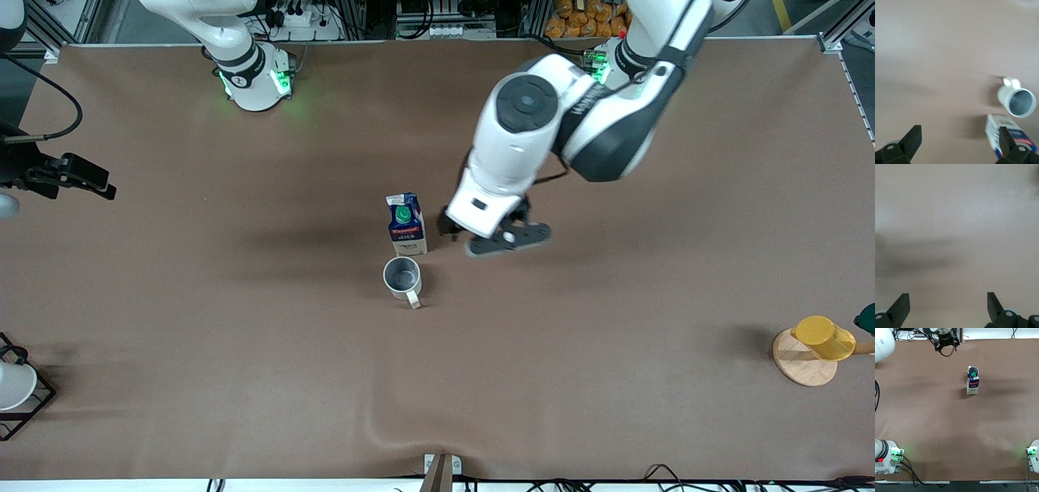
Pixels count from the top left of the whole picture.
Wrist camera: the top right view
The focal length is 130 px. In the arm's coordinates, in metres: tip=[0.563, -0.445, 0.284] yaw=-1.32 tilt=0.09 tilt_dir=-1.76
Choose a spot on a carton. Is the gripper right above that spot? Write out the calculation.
Carton: pixel (1017, 133)
Going straight down, the gripper lands at: (959, 91)
Offset right in the picture ~ 0.150 m
Offset up in the picture ~ -0.096 m
Picture right, in the arm's axes = (cos(yaw), sin(yaw)) = (cos(-1.32), sin(-1.32)) = (0.248, -0.969)
Picture up, in the arm's axes = (-sin(yaw), cos(yaw)) = (0.969, 0.248)
Move = offset right * picture right + offset up * picture up = 0.150 * (0.248, -0.969) + (-0.096) * (0.969, 0.248) = (-0.056, -0.169) m
New position = tip + move = (0.563, -0.445) + (-0.056, -0.169) = (0.507, -0.614) m
Distance to move = sqrt((-0.056)**2 + (-0.169)**2) = 0.178 m
Lined up (within 0.02 m)? 0.178 >= 0.02, so no
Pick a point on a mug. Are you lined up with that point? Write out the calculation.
Mug: pixel (1017, 100)
Going straight down, the gripper lands at: (959, 91)
Offset right in the picture ~ 0.200 m
Offset up in the picture ~ -0.036 m
Picture right, in the arm's axes = (cos(yaw), sin(yaw)) = (cos(-1.32), sin(-1.32)) = (0.248, -0.969)
Picture up, in the arm's axes = (-sin(yaw), cos(yaw)) = (0.969, 0.248)
Move = offset right * picture right + offset up * picture up = 0.200 * (0.248, -0.969) + (-0.036) * (0.969, 0.248) = (0.015, -0.203) m
New position = tip + move = (0.563, -0.445) + (0.015, -0.203) = (0.578, -0.648) m
Distance to move = sqrt(0.015**2 + (-0.203)**2) = 0.204 m
Lined up (within 0.02 m)? 0.204 >= 0.02, so no
